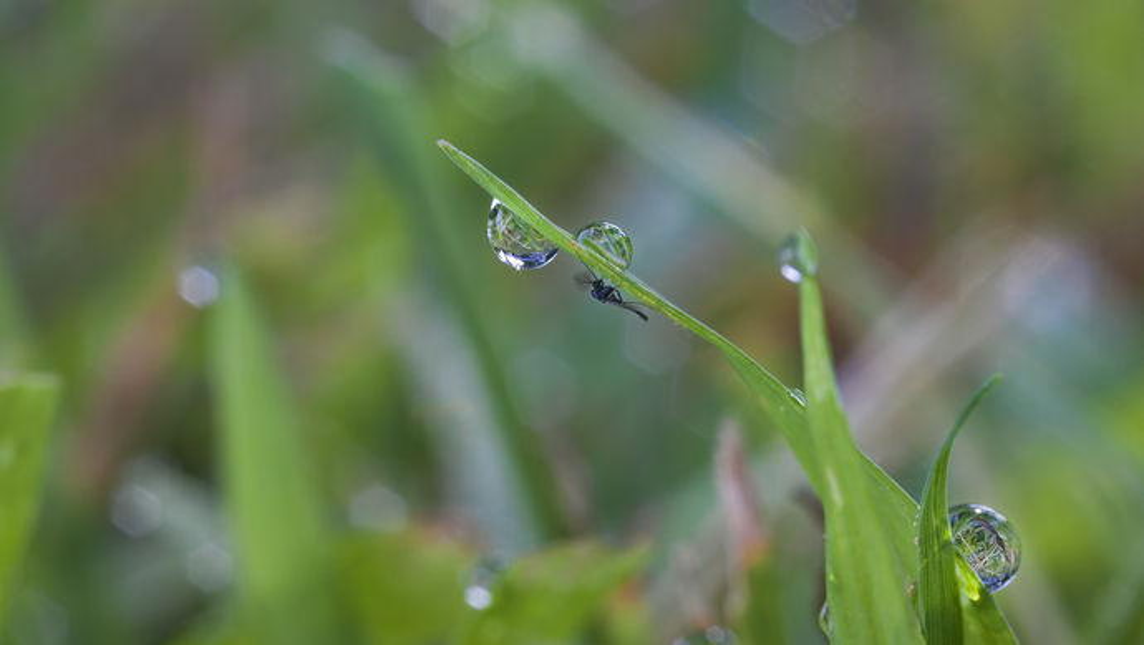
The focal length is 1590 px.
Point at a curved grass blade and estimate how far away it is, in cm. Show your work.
Pixel: (736, 357)
Edge pixels: (438, 141), (916, 546)
Span in the image = √((916 - 438)² + (546 - 141)²) = 627 px
Actual span ≈ 1.8 cm
Depth = focal length · actual span / span in the image = 1590 · 1.8 / 627 = 4.6 cm
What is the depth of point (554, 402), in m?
0.092
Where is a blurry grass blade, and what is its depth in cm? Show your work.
Pixel: (445, 251)
Edge pixels: (350, 32), (559, 529)
Span in the image = √((559 - 350)² + (529 - 32)²) = 539 px
Actual span ≈ 2.6 cm
Depth = focal length · actual span / span in the image = 1590 · 2.6 / 539 = 7.7 cm
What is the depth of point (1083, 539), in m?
0.076
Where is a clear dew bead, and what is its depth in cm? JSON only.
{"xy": [987, 544], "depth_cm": 4.6}
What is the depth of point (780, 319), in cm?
10.5
